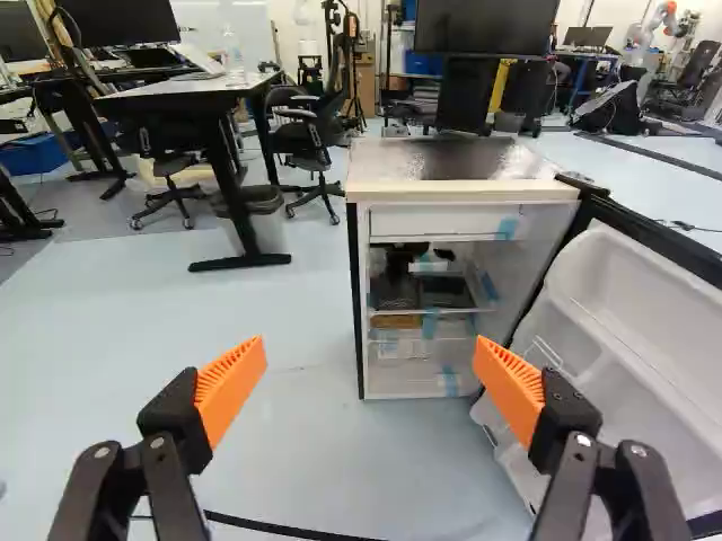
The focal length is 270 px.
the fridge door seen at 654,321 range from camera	15.7in
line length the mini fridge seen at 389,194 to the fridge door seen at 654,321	18.1in
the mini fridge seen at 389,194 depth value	18.8in
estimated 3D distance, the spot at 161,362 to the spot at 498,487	46.8in
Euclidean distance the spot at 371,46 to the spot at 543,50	98.5in
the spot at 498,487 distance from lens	28.6in
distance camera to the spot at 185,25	124.1in
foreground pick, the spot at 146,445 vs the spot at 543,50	The spot at 146,445
